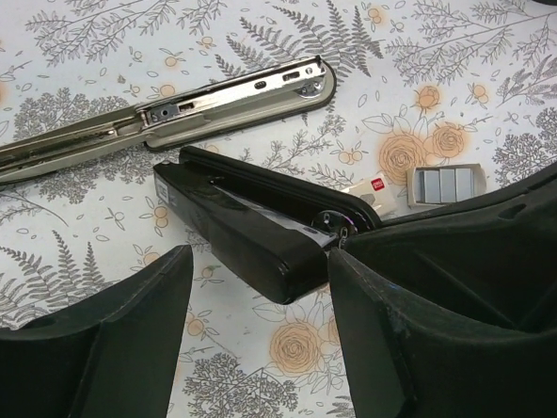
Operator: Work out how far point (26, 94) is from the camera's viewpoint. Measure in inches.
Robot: In camera coordinates, point (26, 94) has a depth of 10.9 inches.
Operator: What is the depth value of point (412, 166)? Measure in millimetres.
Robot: Seen from the camera, point (412, 166) lies at a depth of 302 millimetres.
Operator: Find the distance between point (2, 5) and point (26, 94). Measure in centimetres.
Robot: Point (2, 5) and point (26, 94) are 7.5 centimetres apart.
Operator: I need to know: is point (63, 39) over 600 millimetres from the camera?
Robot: no
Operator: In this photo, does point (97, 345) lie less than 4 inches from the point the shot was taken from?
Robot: yes
